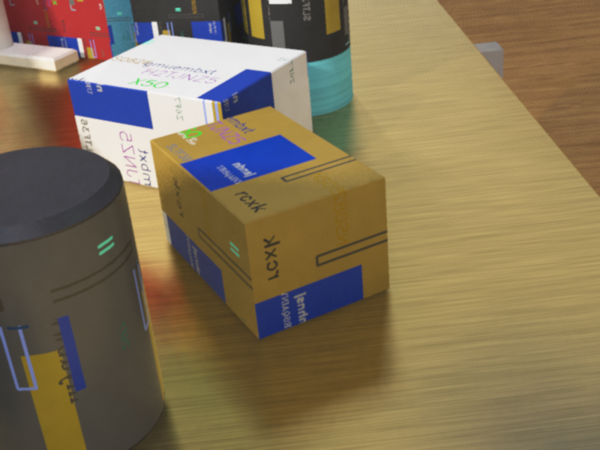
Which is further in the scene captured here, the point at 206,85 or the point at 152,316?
the point at 206,85

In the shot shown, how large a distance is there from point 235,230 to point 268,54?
207 millimetres

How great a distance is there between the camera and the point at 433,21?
826 millimetres

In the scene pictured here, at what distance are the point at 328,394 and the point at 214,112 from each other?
0.199 m

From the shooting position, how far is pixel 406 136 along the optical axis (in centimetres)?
60.6

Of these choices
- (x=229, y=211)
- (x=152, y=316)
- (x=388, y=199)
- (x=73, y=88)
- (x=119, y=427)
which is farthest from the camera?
(x=73, y=88)

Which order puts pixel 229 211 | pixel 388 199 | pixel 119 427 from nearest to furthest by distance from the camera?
pixel 119 427 → pixel 229 211 → pixel 388 199

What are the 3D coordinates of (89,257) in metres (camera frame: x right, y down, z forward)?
(-0.073, 0.011, 0.313)

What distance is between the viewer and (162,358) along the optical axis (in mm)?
412

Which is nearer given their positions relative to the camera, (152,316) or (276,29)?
(152,316)

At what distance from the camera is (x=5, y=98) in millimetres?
737

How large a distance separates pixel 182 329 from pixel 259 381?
57 mm

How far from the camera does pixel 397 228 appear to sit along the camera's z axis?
499mm

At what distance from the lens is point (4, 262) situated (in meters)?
0.300

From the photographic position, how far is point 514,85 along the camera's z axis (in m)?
2.698

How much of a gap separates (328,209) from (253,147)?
0.069 metres

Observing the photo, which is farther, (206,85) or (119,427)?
(206,85)

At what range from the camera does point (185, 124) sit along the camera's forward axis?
20.82 inches

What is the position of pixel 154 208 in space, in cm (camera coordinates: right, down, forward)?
(-8.8, -1.0, 54.3)

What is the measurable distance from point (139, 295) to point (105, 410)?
45 mm

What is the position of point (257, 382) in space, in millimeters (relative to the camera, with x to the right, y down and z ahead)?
(-18, 68, 392)

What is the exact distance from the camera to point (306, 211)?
40.2 centimetres

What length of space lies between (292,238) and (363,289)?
0.053 meters
